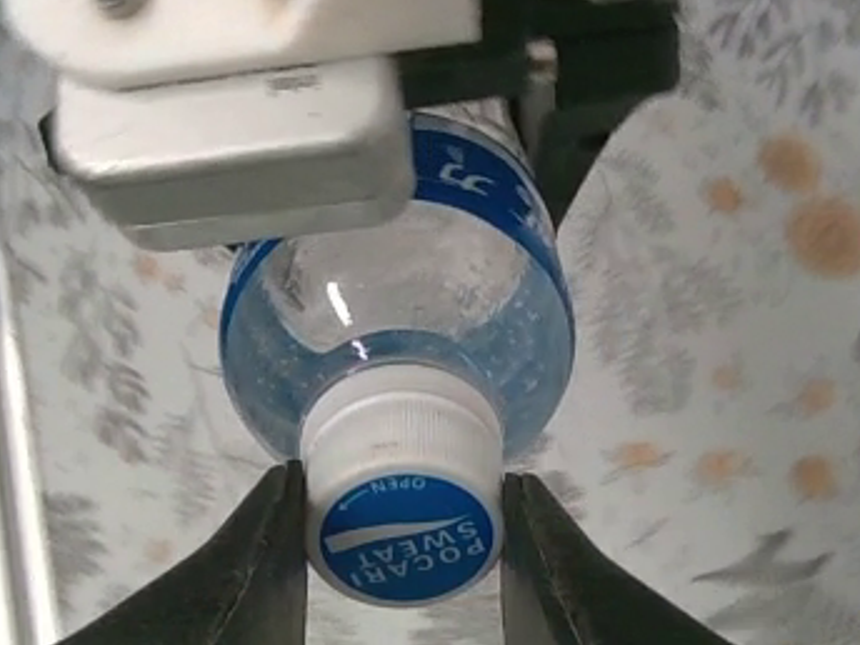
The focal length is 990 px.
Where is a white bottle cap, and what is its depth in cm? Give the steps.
Pixel: (403, 458)
Endpoints: (308, 486), (501, 486)
Size in pixels = 501 - 308 = 193 px
Actual size ≈ 2.7 cm
Distance from the camera = focal length · actual size / size in pixels = 990 · 2.7 / 193 = 13.8 cm
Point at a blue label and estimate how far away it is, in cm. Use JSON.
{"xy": [408, 538], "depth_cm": 11.2}
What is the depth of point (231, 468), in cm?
43.2
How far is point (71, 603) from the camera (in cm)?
41.5
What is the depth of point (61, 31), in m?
0.115
